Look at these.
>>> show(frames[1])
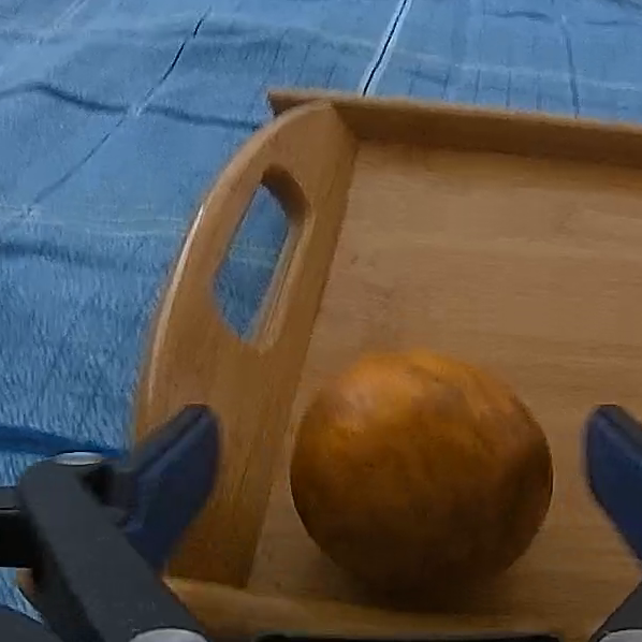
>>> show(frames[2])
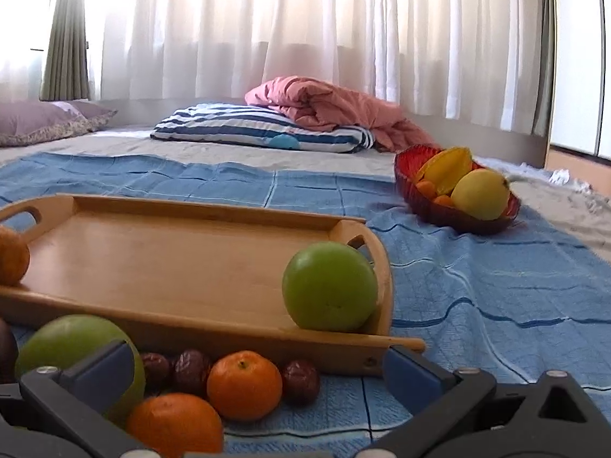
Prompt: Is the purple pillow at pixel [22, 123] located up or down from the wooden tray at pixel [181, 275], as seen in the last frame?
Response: up

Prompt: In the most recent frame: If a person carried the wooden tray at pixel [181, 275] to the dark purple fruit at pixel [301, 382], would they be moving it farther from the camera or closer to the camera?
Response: closer

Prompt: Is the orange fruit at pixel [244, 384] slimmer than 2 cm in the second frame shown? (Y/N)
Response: N.

